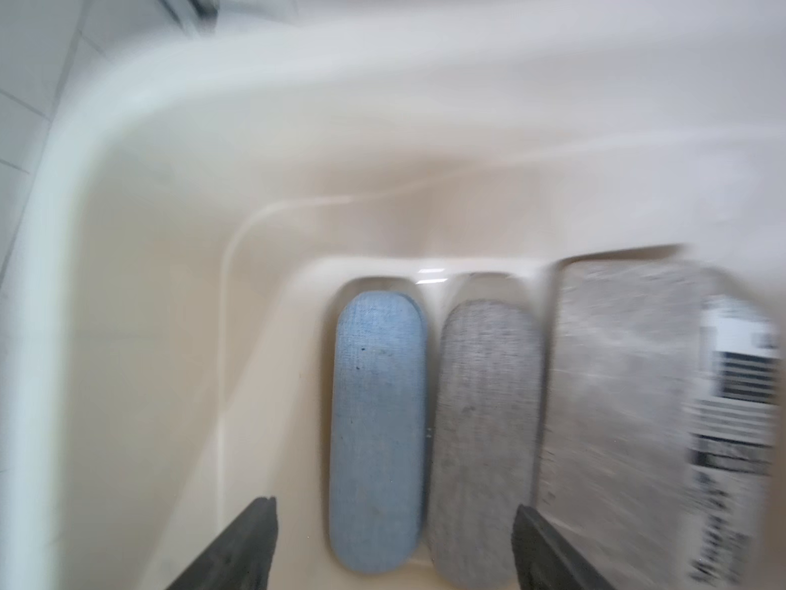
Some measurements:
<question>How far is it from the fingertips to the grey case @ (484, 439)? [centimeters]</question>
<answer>roughly 11.2 centimeters</answer>
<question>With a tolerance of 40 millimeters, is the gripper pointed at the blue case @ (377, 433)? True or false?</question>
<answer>false</answer>
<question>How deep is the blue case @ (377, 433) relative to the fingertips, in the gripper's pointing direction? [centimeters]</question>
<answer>roughly 8.7 centimeters</answer>
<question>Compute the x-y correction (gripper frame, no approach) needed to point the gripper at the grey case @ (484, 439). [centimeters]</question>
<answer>5.0 centimeters right; 5.9 centimeters down</answer>
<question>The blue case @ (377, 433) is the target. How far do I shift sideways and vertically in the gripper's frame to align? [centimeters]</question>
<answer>1.2 centimeters left; 6.1 centimeters down</answer>
